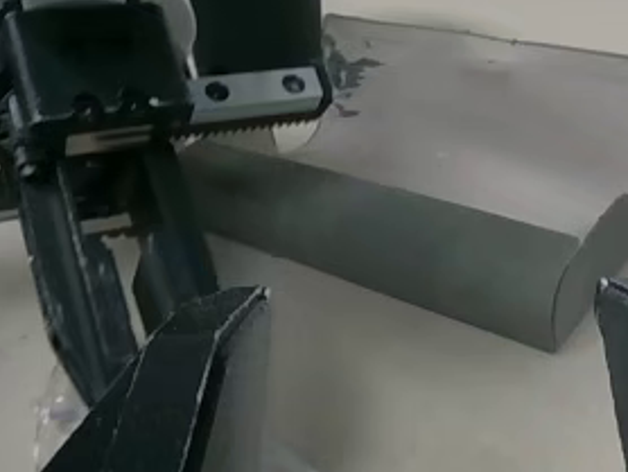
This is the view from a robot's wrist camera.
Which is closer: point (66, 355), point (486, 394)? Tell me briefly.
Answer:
That would be point (66, 355).
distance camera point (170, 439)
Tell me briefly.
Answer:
70 mm or so.
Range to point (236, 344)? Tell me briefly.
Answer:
82 mm from the camera.
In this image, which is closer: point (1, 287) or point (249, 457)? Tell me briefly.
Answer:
Point (249, 457).
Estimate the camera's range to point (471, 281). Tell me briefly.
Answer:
The depth is 233 mm.
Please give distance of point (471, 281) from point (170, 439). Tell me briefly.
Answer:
roughly 172 mm
